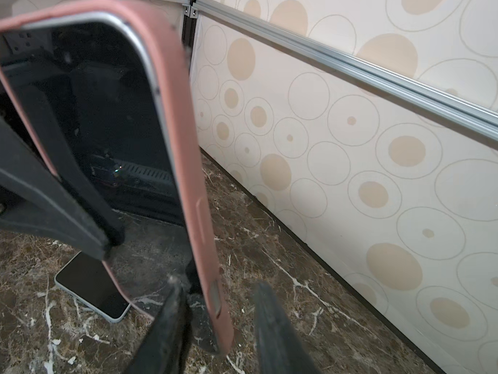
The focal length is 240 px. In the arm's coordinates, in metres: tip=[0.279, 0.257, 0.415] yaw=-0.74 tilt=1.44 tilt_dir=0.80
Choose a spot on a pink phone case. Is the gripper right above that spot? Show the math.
Pink phone case: at (144, 18)
Going straight down, the gripper lands at: (218, 296)
Gap right in the image ≈ -0.035 m
Gap up in the image ≈ 0.009 m
Image right, in the arm's axes = (cos(yaw), sin(yaw)) = (cos(-0.74), sin(-0.74)) = (0.738, -0.674)
Image up, in the arm's axes = (-sin(yaw), cos(yaw)) = (0.674, 0.738)
Move = gap right * image right + gap up * image up = -0.035 * (0.738, -0.674) + 0.009 * (0.674, 0.738) = (-0.020, 0.030) m
Goal = tip + move = (0.279, 0.257) + (-0.020, 0.030) = (0.259, 0.287) m
Distance to move = sqrt((-0.020)^2 + 0.030^2) = 0.036 m
Lined up (within 0.02 m)? 0.036 >= 0.02, so no
